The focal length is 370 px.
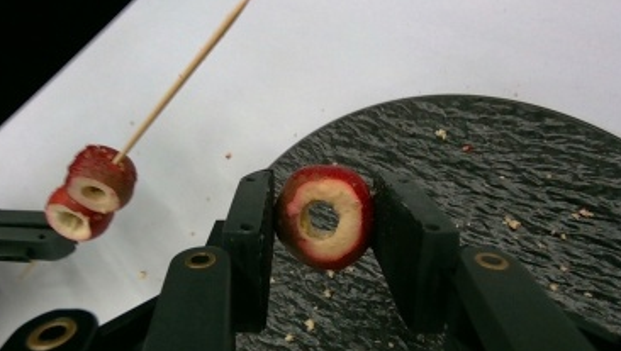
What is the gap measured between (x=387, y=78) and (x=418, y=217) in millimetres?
172

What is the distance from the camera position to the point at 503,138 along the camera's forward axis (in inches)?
6.80

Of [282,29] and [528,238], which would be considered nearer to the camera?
[528,238]

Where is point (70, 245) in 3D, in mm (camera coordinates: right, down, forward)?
(-133, 39, 198)

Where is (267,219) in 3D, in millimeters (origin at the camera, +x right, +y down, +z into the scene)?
(-10, 10, 86)

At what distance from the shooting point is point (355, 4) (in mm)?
271

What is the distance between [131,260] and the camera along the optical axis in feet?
0.77

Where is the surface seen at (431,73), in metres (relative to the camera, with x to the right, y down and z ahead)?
(0.072, -0.061, 0.222)

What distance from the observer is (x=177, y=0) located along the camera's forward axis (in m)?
0.36

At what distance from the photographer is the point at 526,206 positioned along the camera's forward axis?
0.16m

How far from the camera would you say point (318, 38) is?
0.27 metres

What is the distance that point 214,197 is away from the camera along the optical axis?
0.23 metres

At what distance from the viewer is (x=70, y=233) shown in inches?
6.95

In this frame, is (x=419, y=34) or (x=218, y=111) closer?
(x=419, y=34)

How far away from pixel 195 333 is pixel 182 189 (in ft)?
0.69

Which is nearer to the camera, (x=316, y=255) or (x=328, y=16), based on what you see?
(x=316, y=255)

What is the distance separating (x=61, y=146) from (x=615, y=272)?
38.1cm

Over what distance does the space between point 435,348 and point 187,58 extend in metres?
0.28

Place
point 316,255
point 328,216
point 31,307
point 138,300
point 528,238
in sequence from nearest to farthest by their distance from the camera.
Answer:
point 316,255 < point 528,238 < point 328,216 < point 138,300 < point 31,307

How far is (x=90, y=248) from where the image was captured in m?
0.25

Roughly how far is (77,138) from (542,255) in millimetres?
346

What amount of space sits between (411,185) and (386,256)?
1.8 centimetres

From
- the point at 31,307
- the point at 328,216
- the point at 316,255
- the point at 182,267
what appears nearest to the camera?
the point at 182,267
